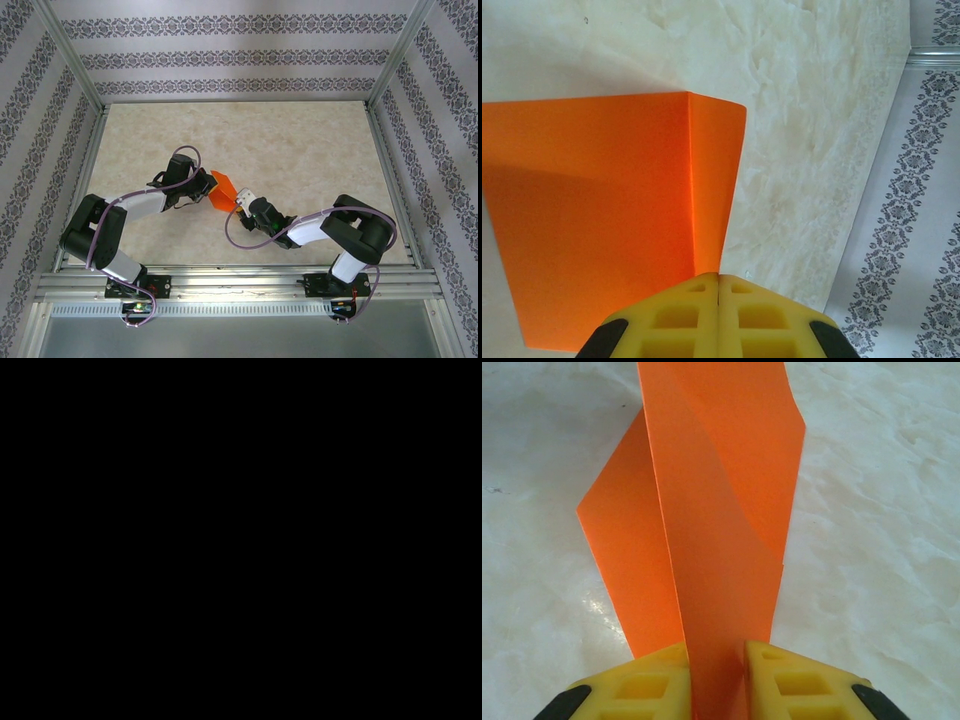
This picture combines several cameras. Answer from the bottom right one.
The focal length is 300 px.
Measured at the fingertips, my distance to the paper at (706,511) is 0.05 meters.
